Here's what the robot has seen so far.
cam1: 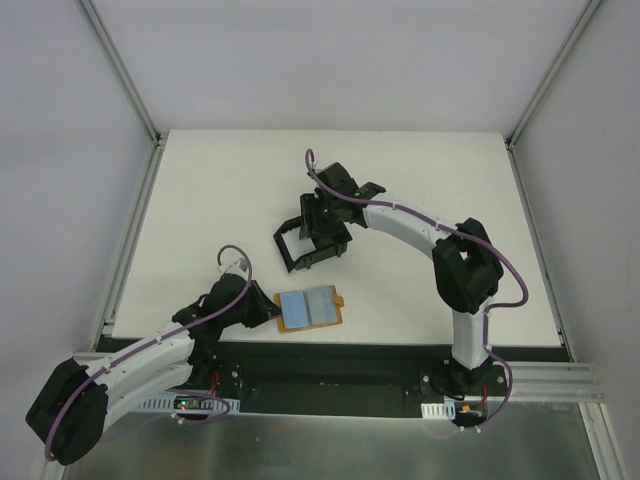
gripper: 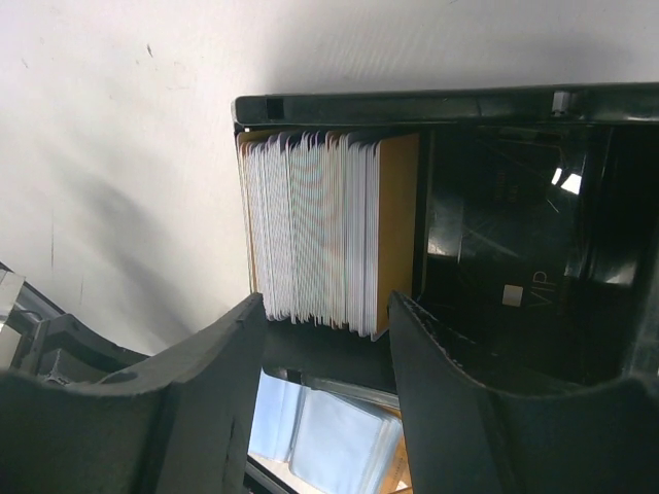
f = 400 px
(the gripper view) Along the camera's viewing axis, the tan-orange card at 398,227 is 0.18 metres out.
